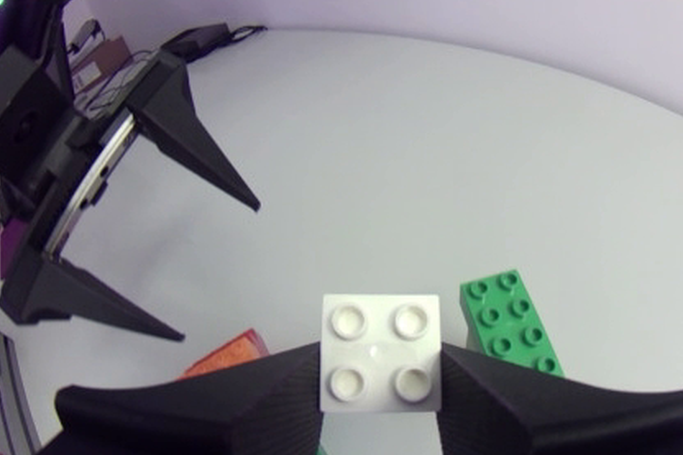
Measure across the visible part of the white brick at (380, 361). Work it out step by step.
Real span ≈ 3.1 cm
Edges: (380, 294), (380, 411)
Span in the image = 411 - 294 = 117 px
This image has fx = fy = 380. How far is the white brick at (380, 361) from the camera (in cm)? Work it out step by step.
Distance = focal length * real span / span in the image = 380 * 3.1 / 117 = 10.1 cm
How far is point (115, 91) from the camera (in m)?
0.869
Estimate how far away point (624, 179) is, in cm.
34.9
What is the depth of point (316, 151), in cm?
44.4
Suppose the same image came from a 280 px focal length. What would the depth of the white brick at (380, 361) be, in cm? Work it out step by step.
Distance = focal length * real span / span in the image = 280 * 3.1 / 117 = 7.4 cm
